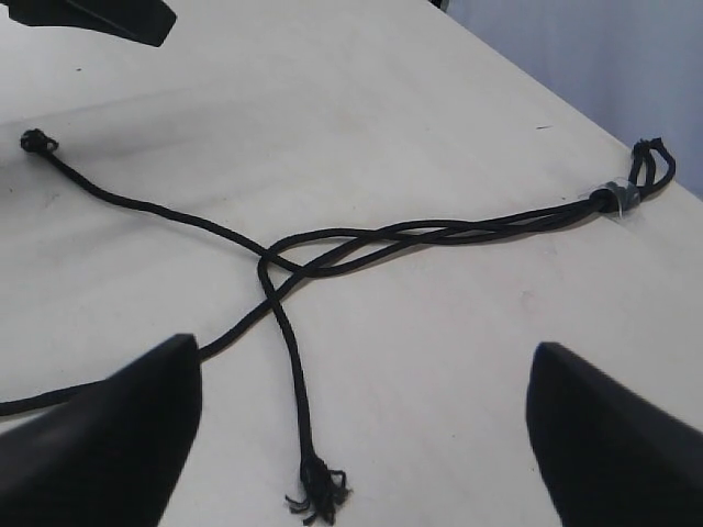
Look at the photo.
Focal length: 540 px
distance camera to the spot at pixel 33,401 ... 29.4 cm
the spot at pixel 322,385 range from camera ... 33.5 cm
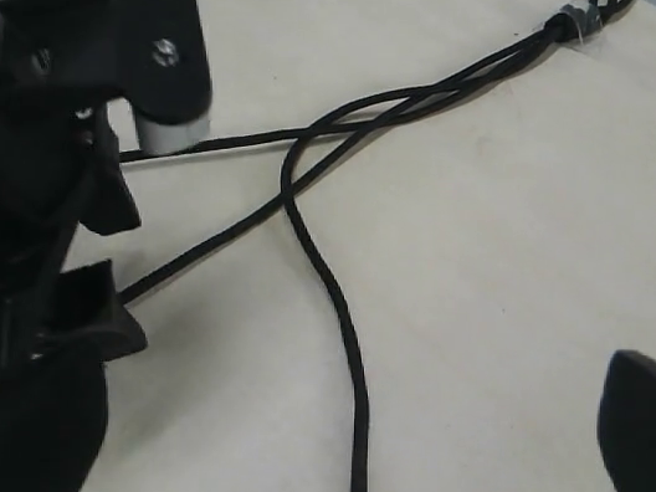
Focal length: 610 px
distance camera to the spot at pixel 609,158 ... 42.1 cm
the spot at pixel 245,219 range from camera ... 35.4 cm
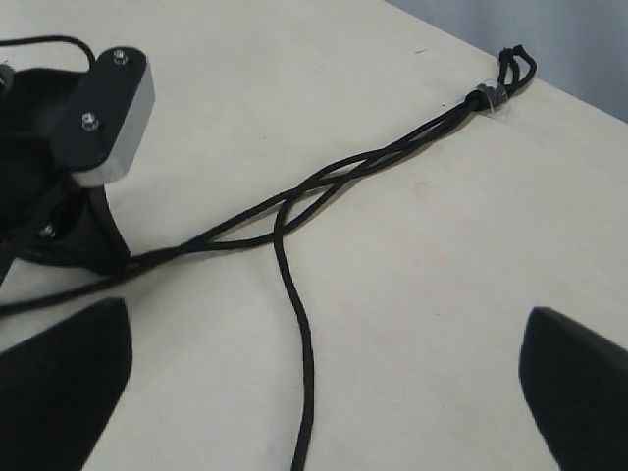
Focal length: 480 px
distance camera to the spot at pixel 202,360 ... 30.9 cm
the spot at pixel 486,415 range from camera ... 30.5 cm
